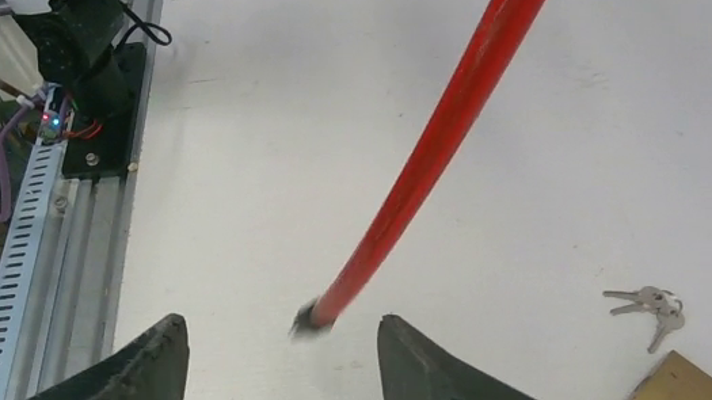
How far in front of the end effector tip, along its axis, is the key at column 671, row 319?
Answer:
about 14.3 cm
How far to the left or right of where the gripper is pointing is the key at column 671, row 319?
Answer:
29.5 cm right
